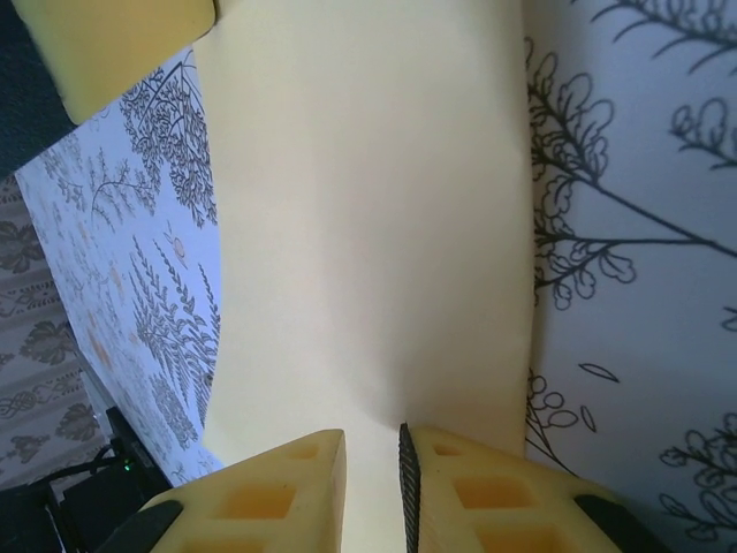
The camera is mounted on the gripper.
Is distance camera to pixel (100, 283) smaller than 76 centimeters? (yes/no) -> Yes
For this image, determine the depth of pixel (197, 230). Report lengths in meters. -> Approx. 0.145 meters
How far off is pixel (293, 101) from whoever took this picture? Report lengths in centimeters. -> Approx. 8.8 centimeters
